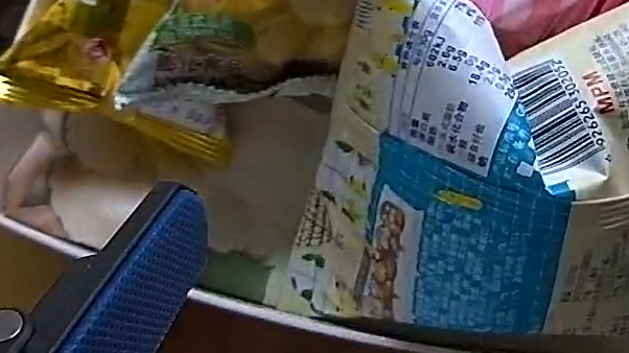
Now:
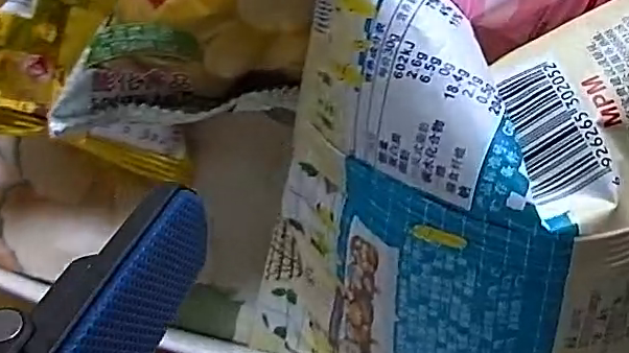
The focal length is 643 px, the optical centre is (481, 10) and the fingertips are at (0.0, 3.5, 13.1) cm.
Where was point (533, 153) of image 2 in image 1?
[541, 132]
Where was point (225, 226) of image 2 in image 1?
[258, 202]
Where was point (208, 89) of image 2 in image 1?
[258, 73]
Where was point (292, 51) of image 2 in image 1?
[332, 44]
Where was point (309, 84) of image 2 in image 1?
[348, 72]
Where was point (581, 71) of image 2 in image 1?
[582, 67]
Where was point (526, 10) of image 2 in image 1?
[537, 16]
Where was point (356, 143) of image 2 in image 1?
[391, 122]
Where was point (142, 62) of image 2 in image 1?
[202, 47]
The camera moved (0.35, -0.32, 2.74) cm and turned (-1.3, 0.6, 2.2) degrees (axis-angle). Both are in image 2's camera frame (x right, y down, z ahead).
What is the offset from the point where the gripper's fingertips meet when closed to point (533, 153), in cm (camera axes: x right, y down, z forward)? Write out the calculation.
Same point in image 1: (541, 132)
Lens distortion: small
Without the rotation = (541, 132) rotated by (1.3, -0.6, -2.2) degrees = (538, 115)
Disparity in y = 115 - 153 = -38 px
Pixels from centre = 115 - 10 = 105 px
Depth = (focal length · move down - pixels from centre · move ahead) / disparity = (643 · (-0.32) - 105 · 2.74) / (-38) = (-205.76 - 287.7) / (-38) = -493.46 / (-38) = 13.0 cm
Right of the camera = (x - centre x) · depth / focal length = (533 - 481) · 13.0 / 643 = 1.1 cm
Down from the camera = (y - centre y) · depth / focal length = (153 - 10) · 13.0 / 643 = 2.9 cm
From the fingertips = (right, down, depth) - fingertips = (1.1, 2.9, 13.0) - (0.0, 3.5, 13.1) = (1.1, -0.6, -0.1) cm
Between the fingers? yes
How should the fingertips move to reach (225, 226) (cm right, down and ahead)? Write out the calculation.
Same point in image 1: (258, 202)
Lens distortion: too large to triangulate
Depth by eye ≈ 18.1 cm
Right of the camera ≈ -8.0 cm
Down from the camera ≈ 6.7 cm
From the fingertips = (right, down, depth) - fingertips = (-8.0, 6.7, 18.1) - (0.0, 3.5, 13.1) = (-8.0, 3.2, 5.0) cm
Between the fingers? no
